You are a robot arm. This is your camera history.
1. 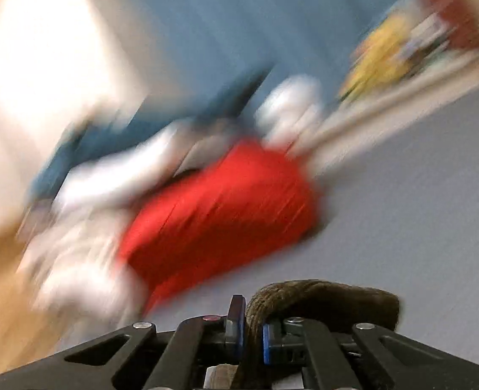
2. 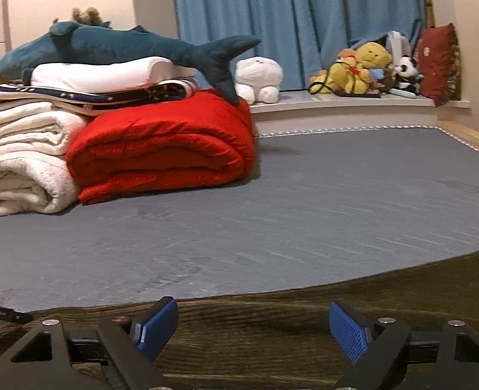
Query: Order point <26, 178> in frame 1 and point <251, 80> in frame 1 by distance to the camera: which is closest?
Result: Point <251, 80> in frame 1
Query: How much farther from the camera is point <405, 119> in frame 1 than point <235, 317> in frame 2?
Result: 0.755 m
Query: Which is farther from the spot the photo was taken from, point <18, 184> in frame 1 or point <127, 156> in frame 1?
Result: Point <18, 184> in frame 1
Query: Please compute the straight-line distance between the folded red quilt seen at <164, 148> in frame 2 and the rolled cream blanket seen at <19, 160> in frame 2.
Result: About 0.629 m
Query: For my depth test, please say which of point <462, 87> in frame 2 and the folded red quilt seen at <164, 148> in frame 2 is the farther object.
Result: Point <462, 87> in frame 2
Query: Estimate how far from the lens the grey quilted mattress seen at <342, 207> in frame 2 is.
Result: About 0.690 m
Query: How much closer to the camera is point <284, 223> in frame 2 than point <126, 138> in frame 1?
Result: 0.490 m
